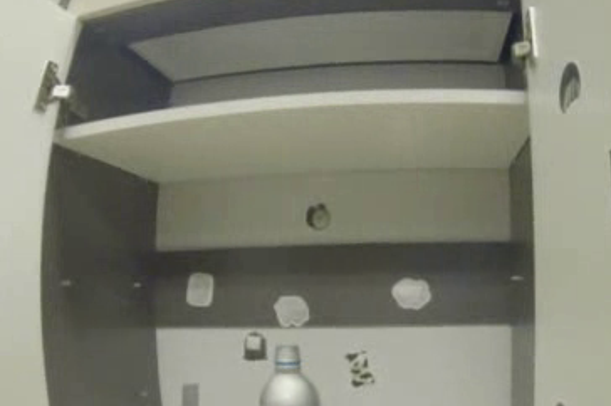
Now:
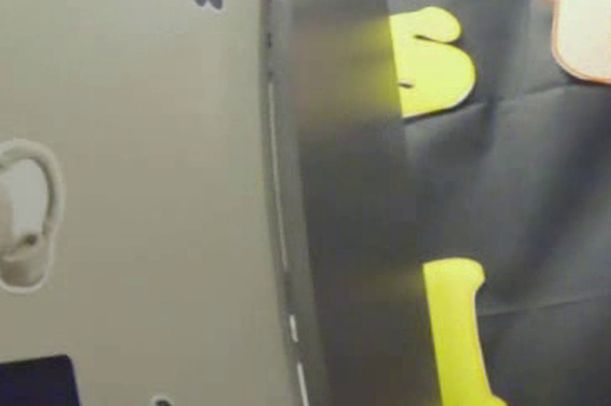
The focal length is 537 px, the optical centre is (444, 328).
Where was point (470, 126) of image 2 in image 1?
hidden
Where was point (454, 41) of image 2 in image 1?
hidden
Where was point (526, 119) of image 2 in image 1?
hidden
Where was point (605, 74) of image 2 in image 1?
out of view
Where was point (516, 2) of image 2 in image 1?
hidden
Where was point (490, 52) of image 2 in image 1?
hidden
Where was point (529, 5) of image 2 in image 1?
hidden
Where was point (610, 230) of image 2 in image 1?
out of view
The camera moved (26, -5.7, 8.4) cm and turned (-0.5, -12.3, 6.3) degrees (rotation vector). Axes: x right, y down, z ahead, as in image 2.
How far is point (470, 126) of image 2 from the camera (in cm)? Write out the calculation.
Same point in image 1: hidden, so can't triangulate
Estimated depth: about 81.6 cm
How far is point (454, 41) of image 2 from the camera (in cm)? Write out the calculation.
Same point in image 1: hidden, so can't triangulate
Estimated depth: about 80.8 cm
